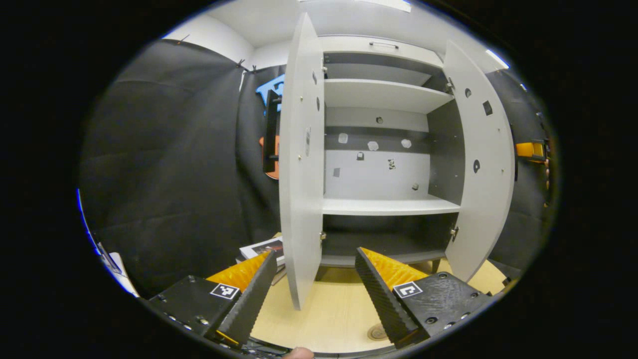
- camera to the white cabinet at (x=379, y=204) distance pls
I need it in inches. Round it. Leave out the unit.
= 18
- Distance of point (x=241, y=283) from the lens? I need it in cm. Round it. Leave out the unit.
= 8
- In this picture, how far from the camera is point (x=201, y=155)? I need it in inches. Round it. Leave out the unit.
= 27
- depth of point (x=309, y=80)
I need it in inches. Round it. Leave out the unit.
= 9
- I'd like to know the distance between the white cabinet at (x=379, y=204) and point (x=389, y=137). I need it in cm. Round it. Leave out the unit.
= 36
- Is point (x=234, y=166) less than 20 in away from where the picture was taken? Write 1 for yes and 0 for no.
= 0
